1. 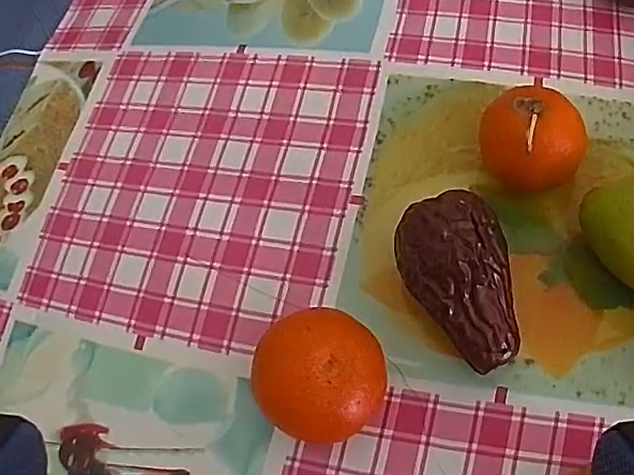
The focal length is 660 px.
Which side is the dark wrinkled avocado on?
Right.
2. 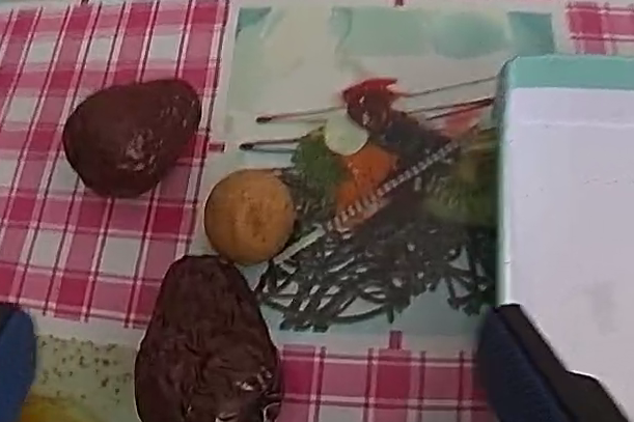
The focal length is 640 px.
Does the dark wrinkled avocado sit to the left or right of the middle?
Left.
